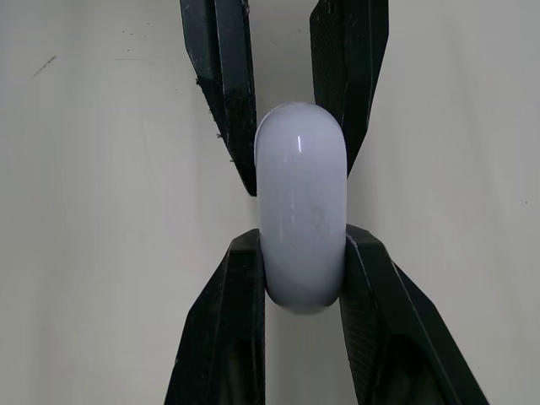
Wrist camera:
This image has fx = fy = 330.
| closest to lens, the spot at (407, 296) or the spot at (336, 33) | spot at (407, 296) |
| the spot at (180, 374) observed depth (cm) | 5.6 |
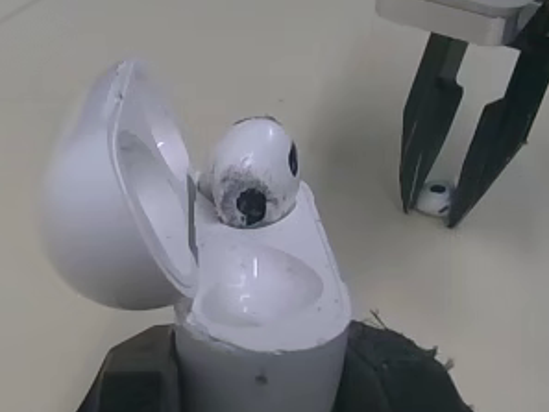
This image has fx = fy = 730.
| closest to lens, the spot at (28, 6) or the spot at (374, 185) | spot at (374, 185) |
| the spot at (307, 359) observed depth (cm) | 7.7 |
